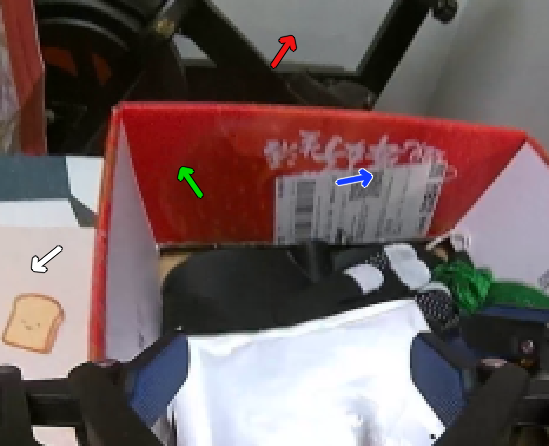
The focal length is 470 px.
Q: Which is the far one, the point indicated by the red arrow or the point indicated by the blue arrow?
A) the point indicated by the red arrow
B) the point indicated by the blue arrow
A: A)
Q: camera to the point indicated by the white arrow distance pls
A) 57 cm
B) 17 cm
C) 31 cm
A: C)
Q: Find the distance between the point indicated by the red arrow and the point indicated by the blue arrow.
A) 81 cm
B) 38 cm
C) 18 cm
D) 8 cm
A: A)
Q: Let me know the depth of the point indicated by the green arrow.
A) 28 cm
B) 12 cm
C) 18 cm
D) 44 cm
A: A)
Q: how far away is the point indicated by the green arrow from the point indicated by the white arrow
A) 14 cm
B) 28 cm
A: A)
